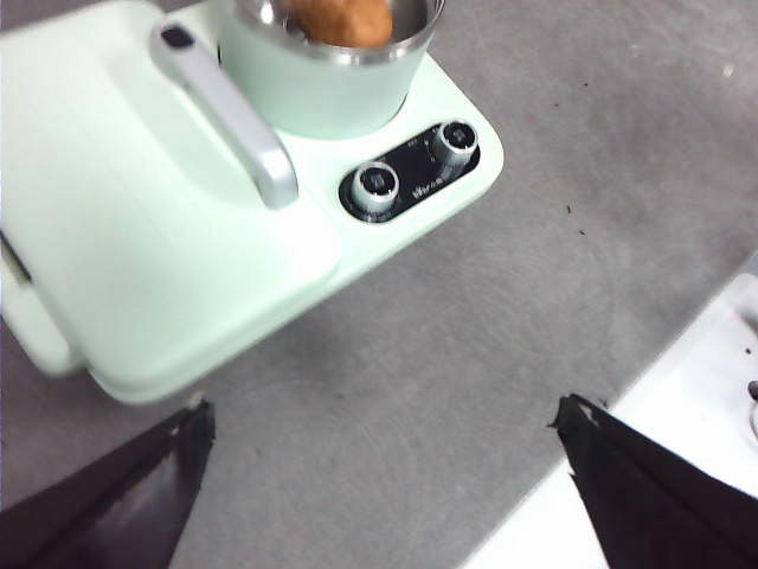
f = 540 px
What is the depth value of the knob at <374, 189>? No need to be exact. 39 cm
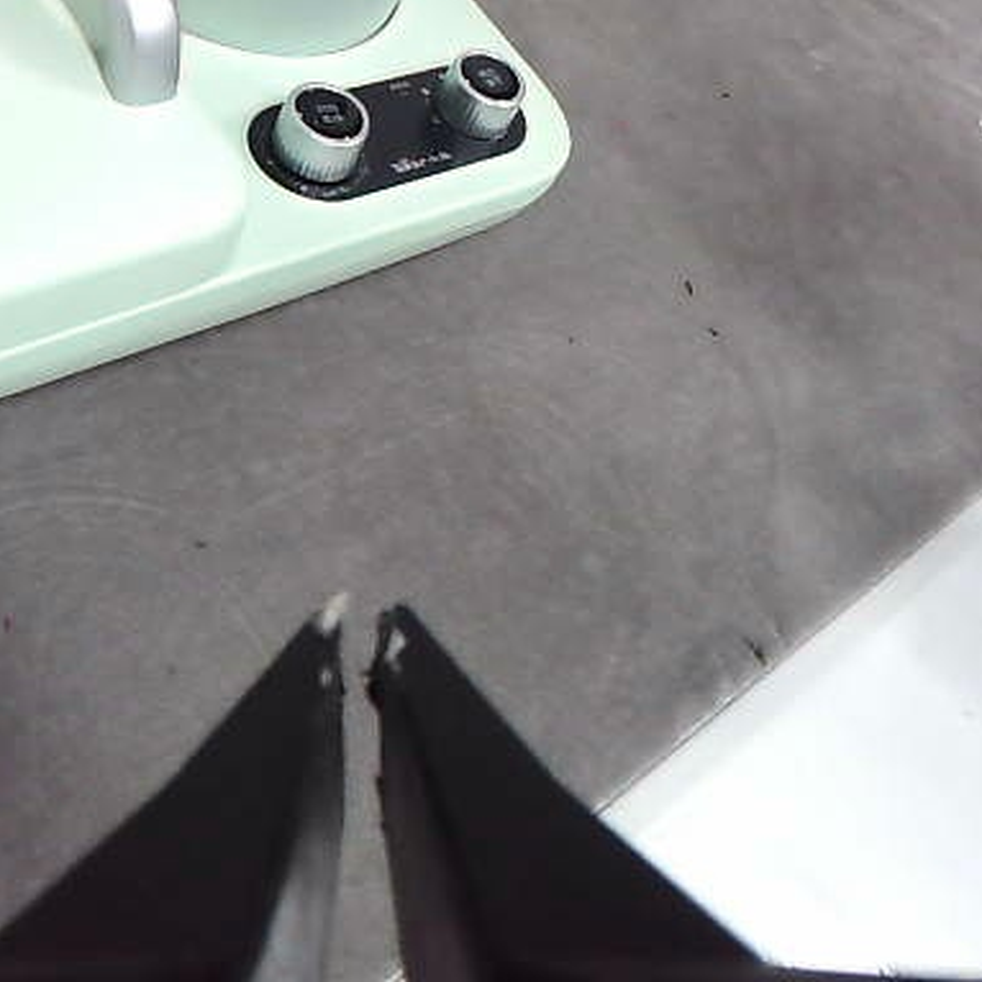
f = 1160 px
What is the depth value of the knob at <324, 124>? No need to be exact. 42 cm
